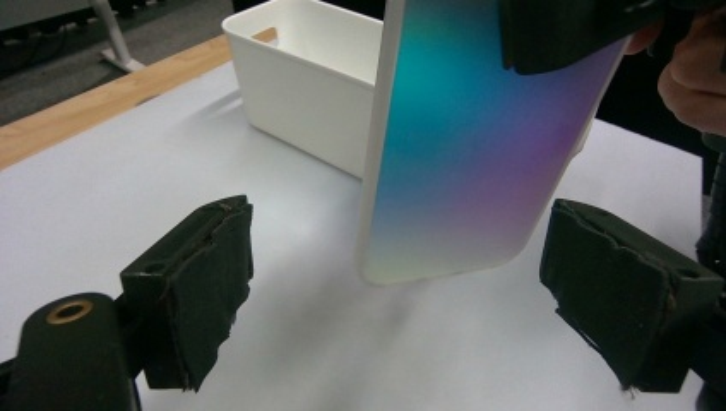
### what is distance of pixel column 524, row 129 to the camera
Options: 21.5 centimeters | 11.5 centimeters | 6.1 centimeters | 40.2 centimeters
11.5 centimeters

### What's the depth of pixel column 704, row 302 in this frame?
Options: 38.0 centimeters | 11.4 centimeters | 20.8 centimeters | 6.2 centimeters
6.2 centimeters

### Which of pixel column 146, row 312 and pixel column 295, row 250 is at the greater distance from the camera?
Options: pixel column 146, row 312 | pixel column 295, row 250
pixel column 295, row 250

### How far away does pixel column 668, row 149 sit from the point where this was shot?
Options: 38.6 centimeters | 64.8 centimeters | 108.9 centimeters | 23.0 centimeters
38.6 centimeters

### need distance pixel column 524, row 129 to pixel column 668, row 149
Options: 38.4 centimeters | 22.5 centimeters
38.4 centimeters

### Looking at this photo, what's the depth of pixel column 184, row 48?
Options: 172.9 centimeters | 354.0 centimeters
172.9 centimeters

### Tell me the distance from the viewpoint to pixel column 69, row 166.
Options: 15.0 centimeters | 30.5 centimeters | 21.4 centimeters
30.5 centimeters

